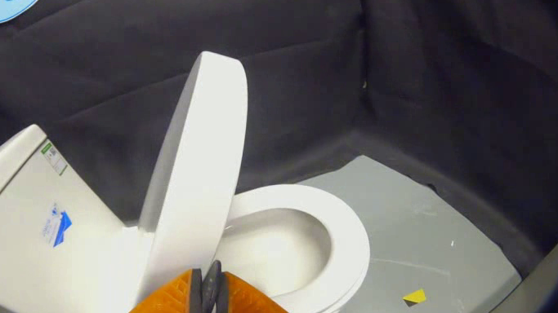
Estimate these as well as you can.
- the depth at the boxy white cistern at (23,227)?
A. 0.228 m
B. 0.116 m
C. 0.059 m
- A
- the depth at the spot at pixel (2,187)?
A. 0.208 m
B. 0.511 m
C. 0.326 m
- A
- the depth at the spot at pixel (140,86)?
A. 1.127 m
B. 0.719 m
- B
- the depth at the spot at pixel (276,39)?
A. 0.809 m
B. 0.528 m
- A
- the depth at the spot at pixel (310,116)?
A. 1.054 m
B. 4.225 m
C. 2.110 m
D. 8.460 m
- A
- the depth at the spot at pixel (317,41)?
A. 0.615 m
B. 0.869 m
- B
